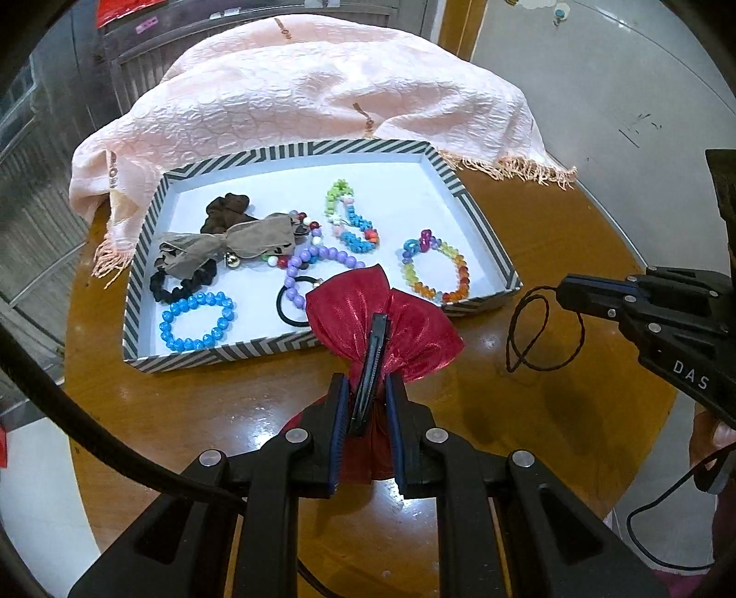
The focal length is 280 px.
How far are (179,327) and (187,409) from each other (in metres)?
0.069

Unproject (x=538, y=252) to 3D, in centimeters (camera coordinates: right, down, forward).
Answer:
(20.9, -6.9, 29.8)

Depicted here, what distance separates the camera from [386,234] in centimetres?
27.0

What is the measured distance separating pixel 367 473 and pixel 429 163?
1.114 ft

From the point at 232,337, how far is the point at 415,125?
0.368 metres

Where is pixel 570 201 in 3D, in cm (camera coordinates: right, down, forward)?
(35.3, -18.9, 37.8)

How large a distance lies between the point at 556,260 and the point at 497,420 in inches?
8.85

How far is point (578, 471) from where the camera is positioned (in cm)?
17.7

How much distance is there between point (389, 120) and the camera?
348 mm

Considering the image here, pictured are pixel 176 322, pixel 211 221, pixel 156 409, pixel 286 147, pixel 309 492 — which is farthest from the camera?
pixel 286 147

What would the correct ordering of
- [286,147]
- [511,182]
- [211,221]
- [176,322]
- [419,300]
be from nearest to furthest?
[419,300]
[176,322]
[211,221]
[286,147]
[511,182]

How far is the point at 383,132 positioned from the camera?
1.150ft

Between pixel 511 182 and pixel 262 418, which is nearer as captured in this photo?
pixel 262 418

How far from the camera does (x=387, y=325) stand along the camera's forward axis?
0.127 metres

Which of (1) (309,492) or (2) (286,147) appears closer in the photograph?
(1) (309,492)

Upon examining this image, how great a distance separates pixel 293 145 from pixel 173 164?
16.7 cm

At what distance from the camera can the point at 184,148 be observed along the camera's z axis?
0.252 meters

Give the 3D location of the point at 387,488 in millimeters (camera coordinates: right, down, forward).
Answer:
(13, 125, 168)

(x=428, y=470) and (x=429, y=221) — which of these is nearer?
(x=428, y=470)

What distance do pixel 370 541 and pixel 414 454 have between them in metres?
0.142

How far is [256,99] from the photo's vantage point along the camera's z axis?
0.791 feet

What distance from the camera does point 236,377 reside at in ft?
0.631

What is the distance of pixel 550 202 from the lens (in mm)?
361
